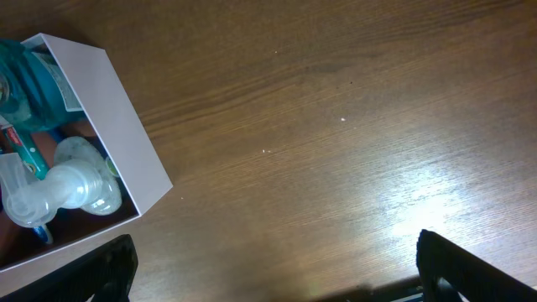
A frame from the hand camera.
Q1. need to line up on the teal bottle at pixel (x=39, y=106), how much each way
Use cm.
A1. left: 19.2, up: 1.1

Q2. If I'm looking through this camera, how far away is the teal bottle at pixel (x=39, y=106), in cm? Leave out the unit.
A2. 22.7

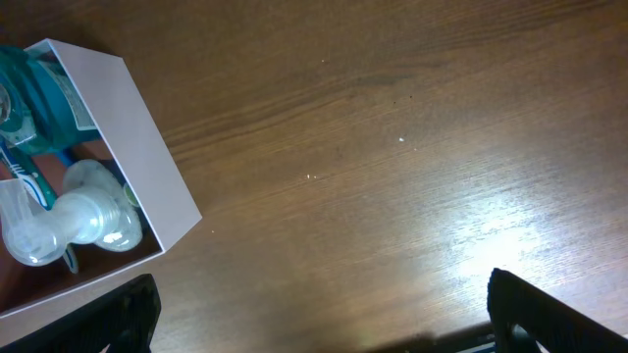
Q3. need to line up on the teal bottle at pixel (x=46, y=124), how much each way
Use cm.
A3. left: 19.2, up: 1.1

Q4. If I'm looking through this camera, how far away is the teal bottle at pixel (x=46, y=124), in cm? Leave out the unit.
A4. 22.7

